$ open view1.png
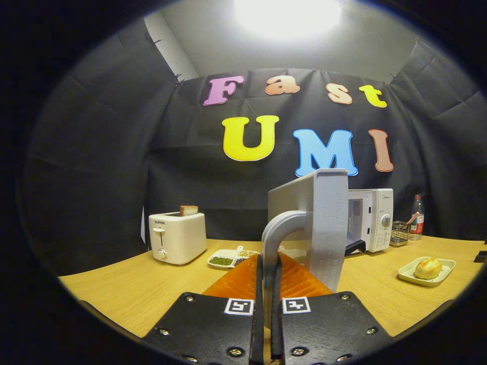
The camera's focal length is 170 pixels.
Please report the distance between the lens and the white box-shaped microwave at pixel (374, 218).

36.6 cm

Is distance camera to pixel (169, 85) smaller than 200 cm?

yes

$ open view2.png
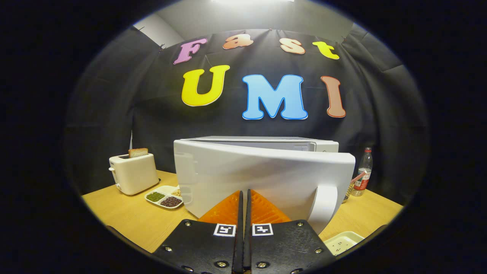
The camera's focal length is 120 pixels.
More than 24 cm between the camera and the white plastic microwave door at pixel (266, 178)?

no

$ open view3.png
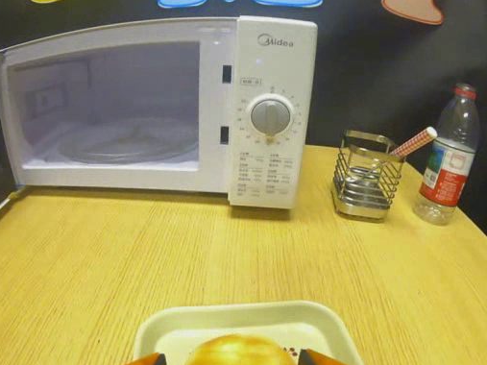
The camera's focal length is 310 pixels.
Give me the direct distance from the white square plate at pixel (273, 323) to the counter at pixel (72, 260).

20.9 cm

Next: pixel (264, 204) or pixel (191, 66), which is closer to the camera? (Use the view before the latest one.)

pixel (264, 204)

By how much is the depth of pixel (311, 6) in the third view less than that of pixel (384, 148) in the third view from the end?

15.7 cm

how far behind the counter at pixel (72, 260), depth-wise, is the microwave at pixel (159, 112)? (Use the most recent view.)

6.8 cm

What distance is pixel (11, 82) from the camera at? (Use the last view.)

30.7 cm

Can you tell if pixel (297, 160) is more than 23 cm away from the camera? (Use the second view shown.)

no

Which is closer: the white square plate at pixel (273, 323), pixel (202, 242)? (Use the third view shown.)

the white square plate at pixel (273, 323)

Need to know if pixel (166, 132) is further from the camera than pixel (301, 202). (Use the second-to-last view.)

yes

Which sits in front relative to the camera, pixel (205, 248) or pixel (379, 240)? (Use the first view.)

pixel (379, 240)

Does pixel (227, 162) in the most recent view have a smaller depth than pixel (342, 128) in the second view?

yes

